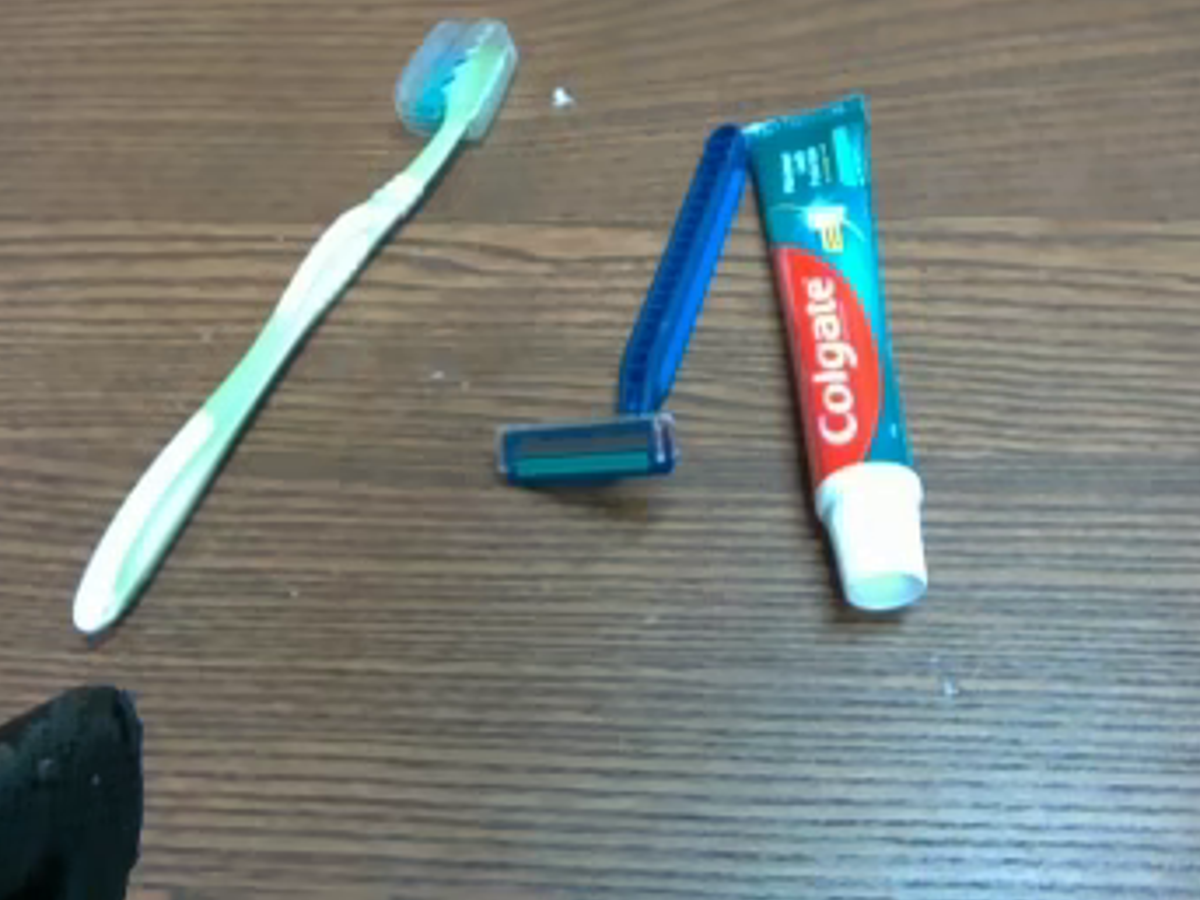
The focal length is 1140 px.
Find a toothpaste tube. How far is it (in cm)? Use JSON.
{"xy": [809, 148], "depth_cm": 29.4}
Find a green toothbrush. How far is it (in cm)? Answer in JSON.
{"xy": [460, 75], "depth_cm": 31.2}
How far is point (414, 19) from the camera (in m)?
0.351
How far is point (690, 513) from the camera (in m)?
0.241
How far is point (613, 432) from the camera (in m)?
0.242
